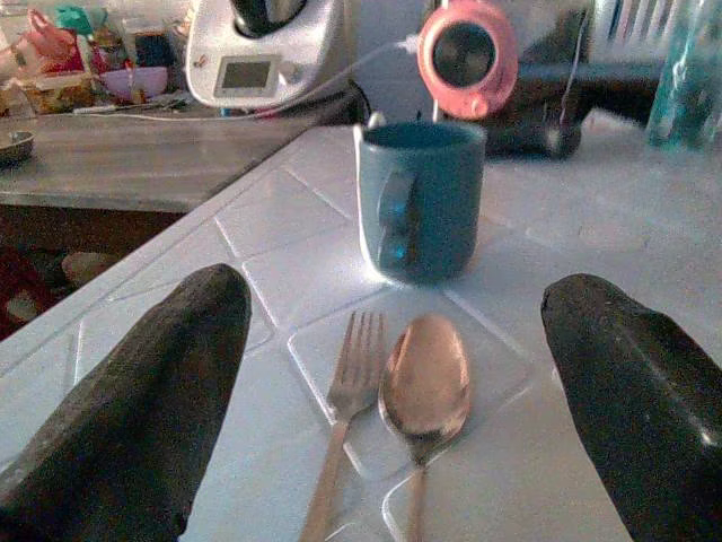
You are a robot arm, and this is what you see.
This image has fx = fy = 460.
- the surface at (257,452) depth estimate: 18.6 centimeters
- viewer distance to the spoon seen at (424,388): 19.6 centimeters
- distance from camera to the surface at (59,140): 75.2 centimeters
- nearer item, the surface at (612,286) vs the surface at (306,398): The surface at (612,286)
